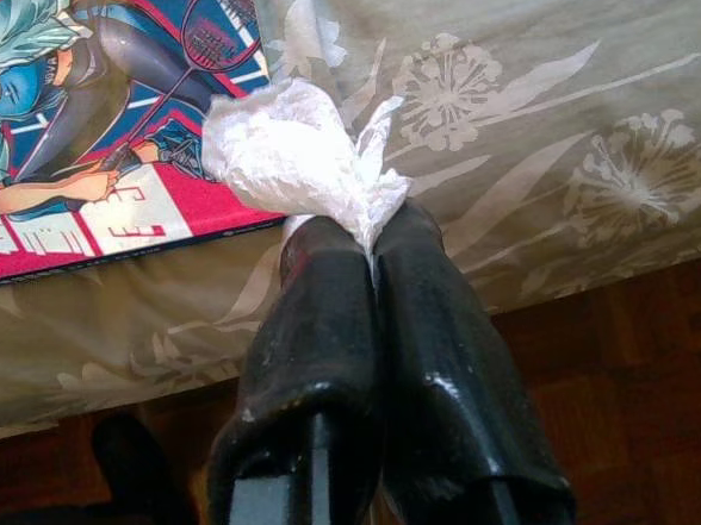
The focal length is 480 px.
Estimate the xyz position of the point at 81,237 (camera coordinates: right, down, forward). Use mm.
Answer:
(-119, -11, 211)

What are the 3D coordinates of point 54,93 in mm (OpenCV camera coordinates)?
(-126, -72, 202)

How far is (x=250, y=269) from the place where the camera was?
0.223 meters

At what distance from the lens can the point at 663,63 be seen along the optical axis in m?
0.215

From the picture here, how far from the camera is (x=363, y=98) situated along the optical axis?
0.208 meters

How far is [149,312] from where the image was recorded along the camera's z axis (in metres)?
0.231

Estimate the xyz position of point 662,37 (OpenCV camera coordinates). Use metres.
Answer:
(0.143, -0.103, 0.212)

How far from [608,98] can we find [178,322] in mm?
231

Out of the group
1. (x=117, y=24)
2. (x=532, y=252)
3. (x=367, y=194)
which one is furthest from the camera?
(x=532, y=252)

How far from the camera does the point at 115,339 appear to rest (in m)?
0.236

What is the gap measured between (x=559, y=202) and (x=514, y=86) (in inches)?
2.43

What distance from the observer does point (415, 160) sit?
217mm

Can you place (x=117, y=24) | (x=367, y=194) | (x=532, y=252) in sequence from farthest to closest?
1. (x=532, y=252)
2. (x=117, y=24)
3. (x=367, y=194)

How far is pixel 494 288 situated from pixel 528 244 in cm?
3.1

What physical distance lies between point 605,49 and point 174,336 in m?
0.245

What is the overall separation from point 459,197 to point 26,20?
20.1cm

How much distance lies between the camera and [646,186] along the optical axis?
0.234 metres

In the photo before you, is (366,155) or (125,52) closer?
(366,155)

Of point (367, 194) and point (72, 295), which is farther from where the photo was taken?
point (72, 295)

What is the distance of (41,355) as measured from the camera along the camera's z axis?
235mm

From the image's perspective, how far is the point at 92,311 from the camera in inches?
9.01

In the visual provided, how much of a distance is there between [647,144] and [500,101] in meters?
0.078
